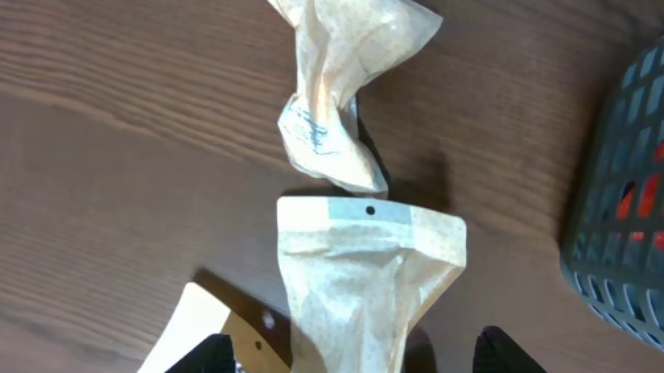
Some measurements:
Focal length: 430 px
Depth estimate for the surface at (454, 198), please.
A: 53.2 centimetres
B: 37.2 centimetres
B
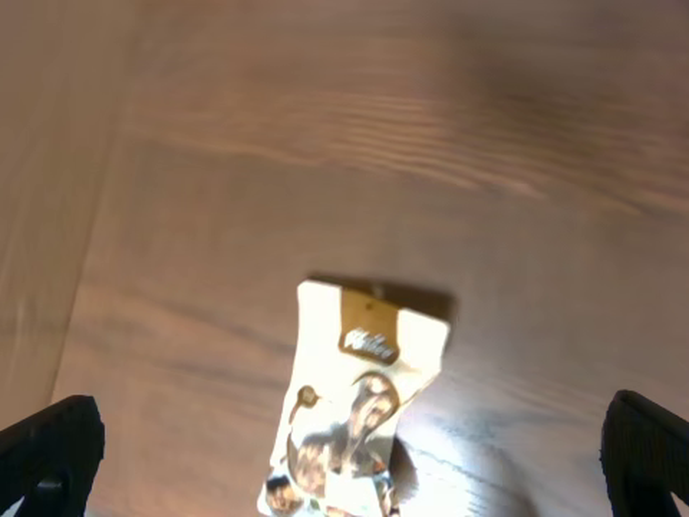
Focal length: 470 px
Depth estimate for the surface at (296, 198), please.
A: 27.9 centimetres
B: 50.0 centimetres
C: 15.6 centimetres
B
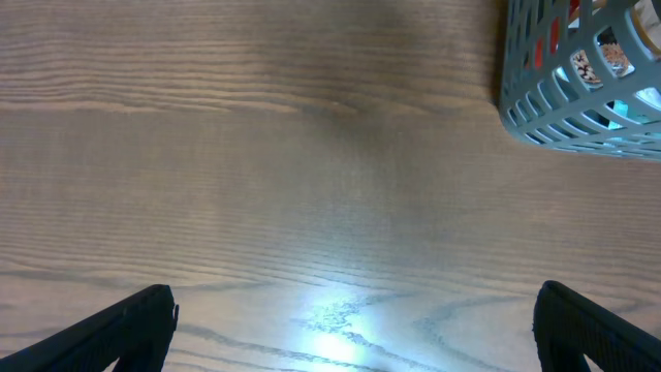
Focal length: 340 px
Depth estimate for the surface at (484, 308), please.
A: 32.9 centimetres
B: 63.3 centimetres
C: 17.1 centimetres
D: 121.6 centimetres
A
